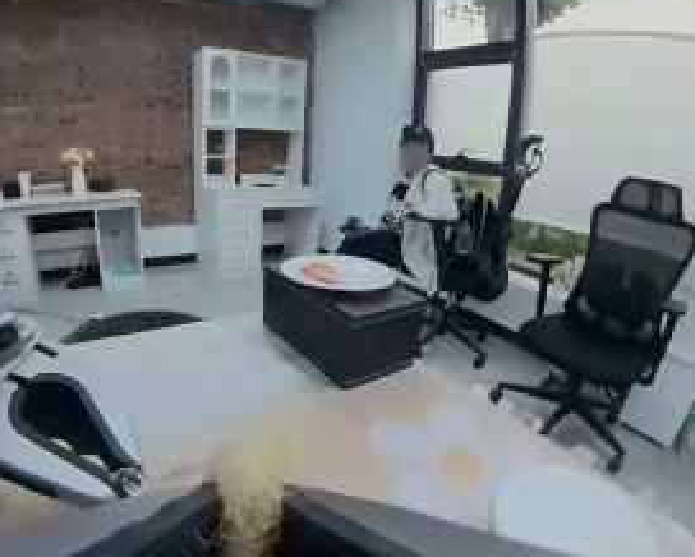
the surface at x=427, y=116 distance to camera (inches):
120.8
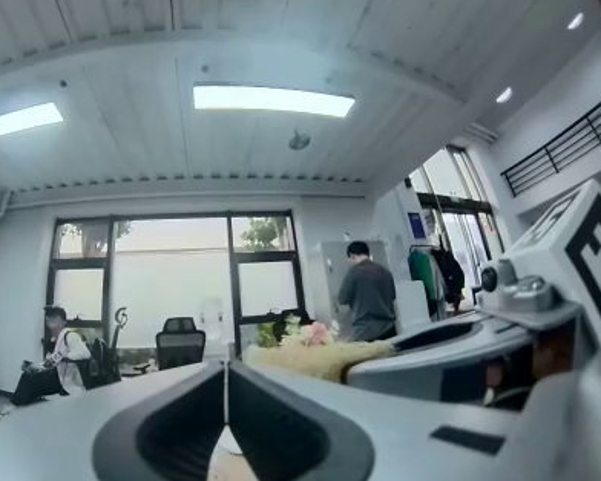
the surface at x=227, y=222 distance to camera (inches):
117.9
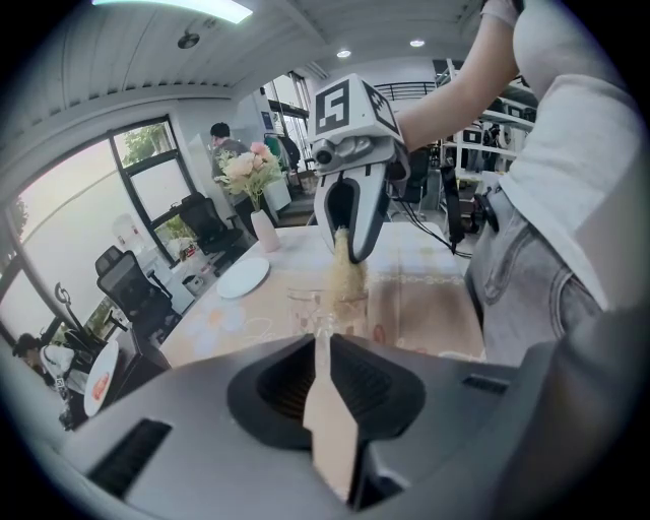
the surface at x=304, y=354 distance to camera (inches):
3.5
